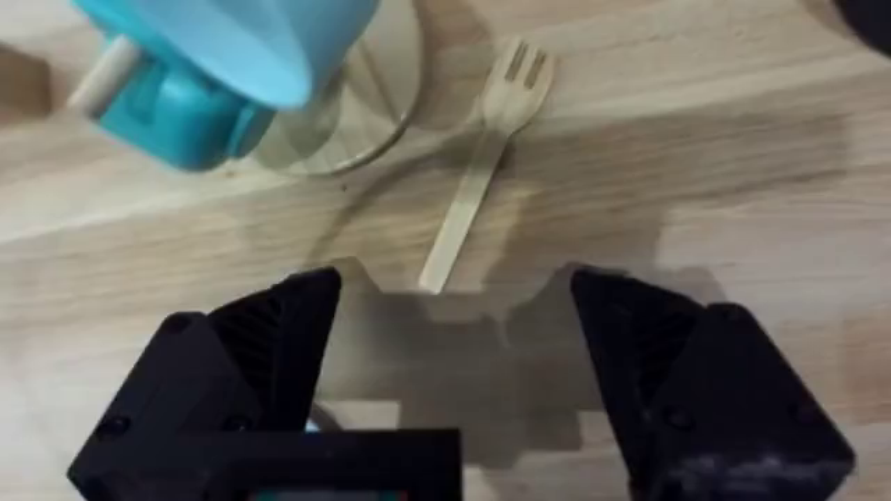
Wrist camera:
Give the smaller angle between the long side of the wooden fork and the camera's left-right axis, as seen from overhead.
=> About 63 deg
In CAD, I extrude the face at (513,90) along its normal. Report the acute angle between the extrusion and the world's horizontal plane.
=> About 89 deg
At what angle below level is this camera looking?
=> About 83 deg
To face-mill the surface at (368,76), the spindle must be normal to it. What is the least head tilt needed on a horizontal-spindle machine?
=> About 86 deg
